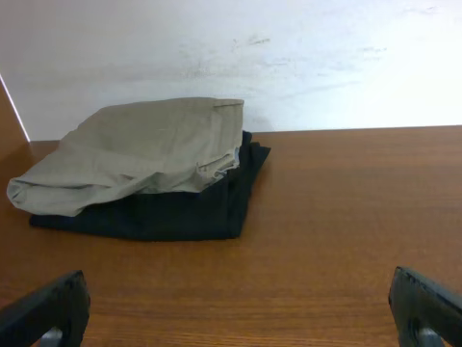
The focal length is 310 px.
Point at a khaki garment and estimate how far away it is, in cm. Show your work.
Position in the image: (151, 147)
Endpoints: (23, 174), (241, 132)
Size in the image = √((241 - 23)² + (174 - 132)²) = 222 px
True size ≈ 29.3 cm
Distance = focal length × true size / size in the image = 310 × 29.3 / 222 = 40.9 cm
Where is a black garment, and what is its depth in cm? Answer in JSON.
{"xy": [168, 216], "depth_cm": 36.3}
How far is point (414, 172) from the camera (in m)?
0.458
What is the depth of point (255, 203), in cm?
42.1
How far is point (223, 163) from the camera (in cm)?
39.9
